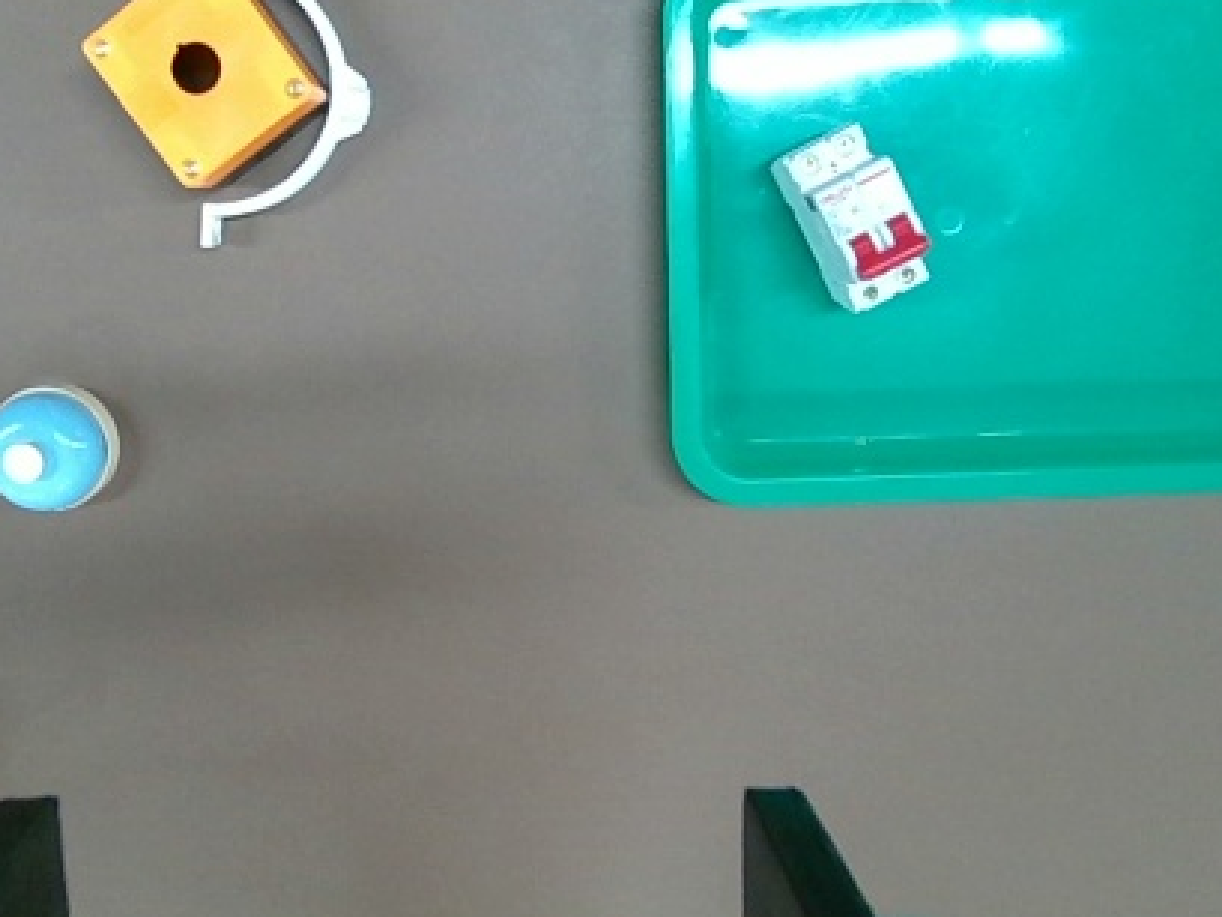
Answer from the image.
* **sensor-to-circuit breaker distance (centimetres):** 48.7
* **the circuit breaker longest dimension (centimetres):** 7.6
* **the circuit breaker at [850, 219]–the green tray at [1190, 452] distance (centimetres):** 21.5
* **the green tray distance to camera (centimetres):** 54.5
